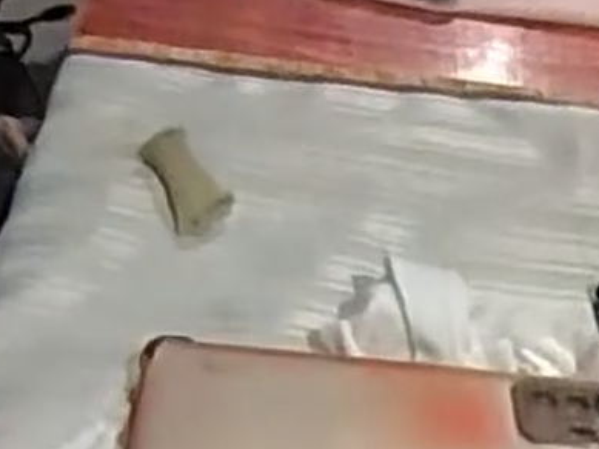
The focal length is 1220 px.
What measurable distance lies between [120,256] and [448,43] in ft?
0.619

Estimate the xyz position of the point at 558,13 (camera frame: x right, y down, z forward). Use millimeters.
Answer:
(117, -96, 555)

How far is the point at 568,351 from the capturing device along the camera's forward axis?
0.419m

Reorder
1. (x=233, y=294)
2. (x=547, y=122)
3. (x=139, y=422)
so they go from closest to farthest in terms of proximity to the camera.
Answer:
(x=139, y=422)
(x=233, y=294)
(x=547, y=122)

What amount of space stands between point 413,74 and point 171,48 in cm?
10.3

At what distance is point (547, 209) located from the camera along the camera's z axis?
0.465m

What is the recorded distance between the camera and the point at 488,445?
0.361m

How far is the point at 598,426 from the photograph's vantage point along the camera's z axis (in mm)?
369

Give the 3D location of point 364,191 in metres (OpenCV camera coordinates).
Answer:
(0.025, -0.013, 0.464)

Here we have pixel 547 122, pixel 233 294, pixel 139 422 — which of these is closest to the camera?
pixel 139 422

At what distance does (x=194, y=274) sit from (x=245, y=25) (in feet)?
0.475

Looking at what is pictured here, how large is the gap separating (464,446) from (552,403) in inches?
1.34

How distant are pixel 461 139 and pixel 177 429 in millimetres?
189

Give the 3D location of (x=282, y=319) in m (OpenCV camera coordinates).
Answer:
(-0.006, 0.033, 0.421)

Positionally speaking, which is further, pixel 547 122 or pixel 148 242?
pixel 547 122

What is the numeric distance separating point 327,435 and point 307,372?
0.026 meters

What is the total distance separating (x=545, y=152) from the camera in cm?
48.3

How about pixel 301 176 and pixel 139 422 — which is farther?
pixel 301 176

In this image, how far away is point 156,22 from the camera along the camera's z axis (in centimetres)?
53.1

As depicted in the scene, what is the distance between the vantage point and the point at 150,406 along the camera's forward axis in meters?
0.364

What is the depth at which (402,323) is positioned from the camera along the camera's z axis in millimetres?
400

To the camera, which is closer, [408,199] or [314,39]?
[408,199]

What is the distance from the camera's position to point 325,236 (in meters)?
0.448
